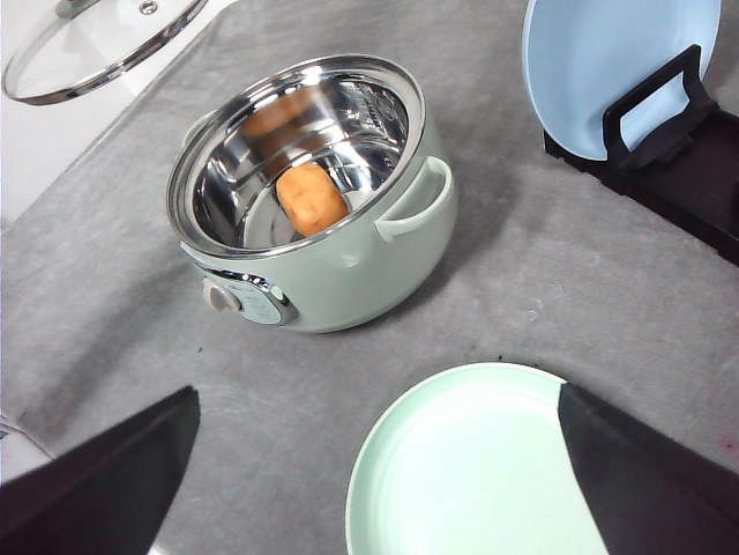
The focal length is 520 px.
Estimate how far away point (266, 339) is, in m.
0.51
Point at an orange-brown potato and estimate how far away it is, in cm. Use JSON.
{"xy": [314, 205], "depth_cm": 45.5}
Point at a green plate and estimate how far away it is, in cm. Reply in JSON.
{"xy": [463, 473], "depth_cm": 37.2}
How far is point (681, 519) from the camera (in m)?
0.08
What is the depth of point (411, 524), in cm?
36.4
